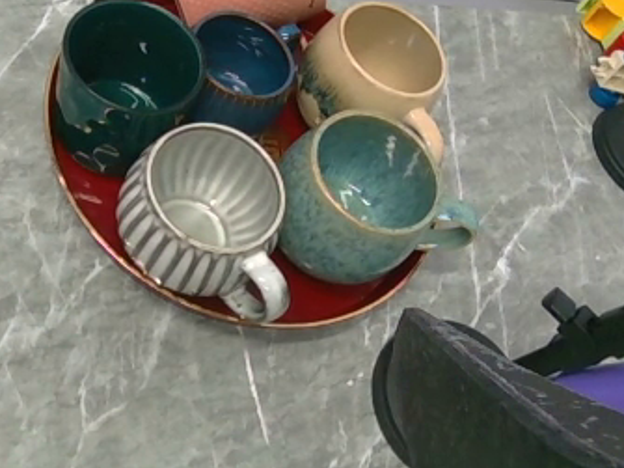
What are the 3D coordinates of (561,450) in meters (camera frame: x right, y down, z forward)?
(0.026, 0.023, 0.082)

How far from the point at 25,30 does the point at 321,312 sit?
0.298m

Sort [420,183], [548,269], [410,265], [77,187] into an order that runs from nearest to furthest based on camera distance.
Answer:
1. [77,187]
2. [420,183]
3. [410,265]
4. [548,269]

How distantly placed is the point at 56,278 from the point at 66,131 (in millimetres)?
95

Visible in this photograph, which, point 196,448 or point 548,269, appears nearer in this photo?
point 196,448

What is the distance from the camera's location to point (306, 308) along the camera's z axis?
19.39 inches

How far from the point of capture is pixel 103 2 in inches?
17.35

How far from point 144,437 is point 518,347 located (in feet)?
0.964

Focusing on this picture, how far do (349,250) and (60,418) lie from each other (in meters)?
0.200

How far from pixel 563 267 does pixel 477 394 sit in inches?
21.75

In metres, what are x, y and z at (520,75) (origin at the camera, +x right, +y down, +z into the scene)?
(0.195, -0.150, 0.720)

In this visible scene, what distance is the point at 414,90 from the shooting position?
0.546 m

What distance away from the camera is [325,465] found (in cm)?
46.3

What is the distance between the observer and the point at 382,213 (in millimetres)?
514

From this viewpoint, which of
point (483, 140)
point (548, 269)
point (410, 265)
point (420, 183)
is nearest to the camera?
point (420, 183)

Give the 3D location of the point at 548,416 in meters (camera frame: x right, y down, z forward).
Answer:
(0.028, 0.022, 0.093)

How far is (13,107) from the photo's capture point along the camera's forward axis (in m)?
0.483

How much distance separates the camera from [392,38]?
550 millimetres

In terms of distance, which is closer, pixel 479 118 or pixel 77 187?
pixel 77 187

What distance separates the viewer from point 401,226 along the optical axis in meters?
0.493

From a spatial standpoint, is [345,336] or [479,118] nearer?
[345,336]

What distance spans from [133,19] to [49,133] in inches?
3.60

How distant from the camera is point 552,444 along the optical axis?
84mm
